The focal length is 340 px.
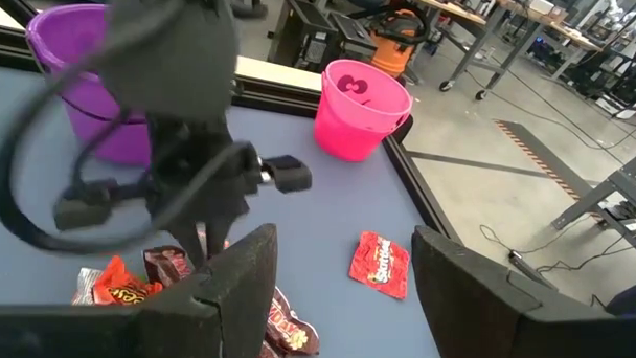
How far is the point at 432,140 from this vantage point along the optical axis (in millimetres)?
2660

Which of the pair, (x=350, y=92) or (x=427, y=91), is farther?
(x=427, y=91)

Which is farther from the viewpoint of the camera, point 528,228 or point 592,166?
point 592,166

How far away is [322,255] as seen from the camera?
1.348 feet

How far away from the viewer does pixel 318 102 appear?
64.5 cm

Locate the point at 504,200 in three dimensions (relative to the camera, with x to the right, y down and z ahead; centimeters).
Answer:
(132.0, 15.1, 238.8)

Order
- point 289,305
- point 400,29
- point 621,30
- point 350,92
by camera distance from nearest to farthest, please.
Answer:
1. point 289,305
2. point 350,92
3. point 400,29
4. point 621,30

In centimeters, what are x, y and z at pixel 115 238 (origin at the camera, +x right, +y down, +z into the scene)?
(-20.1, 5.9, 33.1)

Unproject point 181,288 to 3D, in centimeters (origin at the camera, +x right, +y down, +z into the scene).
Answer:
(-2.6, 2.1, 6.3)

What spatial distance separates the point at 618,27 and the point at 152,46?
6.480 metres

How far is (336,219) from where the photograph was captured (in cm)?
46.5

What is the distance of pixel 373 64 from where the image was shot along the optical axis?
2996mm

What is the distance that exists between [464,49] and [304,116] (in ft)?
11.905

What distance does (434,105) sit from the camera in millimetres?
3199

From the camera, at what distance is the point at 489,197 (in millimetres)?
2346

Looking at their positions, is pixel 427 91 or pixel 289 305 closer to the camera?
pixel 289 305

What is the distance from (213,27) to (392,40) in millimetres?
3017

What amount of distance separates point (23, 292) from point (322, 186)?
0.348 meters

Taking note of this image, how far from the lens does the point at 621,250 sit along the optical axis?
2.468m

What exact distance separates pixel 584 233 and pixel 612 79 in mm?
4275

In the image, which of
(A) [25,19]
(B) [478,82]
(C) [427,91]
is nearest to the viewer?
(A) [25,19]

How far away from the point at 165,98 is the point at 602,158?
4930 mm

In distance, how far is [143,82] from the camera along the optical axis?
158 mm
